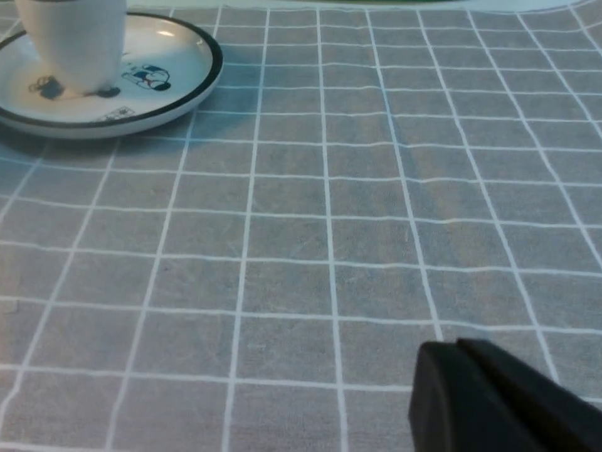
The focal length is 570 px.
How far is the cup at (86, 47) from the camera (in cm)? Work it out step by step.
Actual size ≈ 6.2 cm
Edge pixels: (34, 47), (123, 47)
Size in pixels = 123 − 34 = 89 px
Depth = focal length × actual size / size in pixels = 570 × 6.2 / 89 = 39.7 cm
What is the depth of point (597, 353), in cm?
26.1
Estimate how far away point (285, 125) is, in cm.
40.8
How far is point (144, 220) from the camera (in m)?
0.336
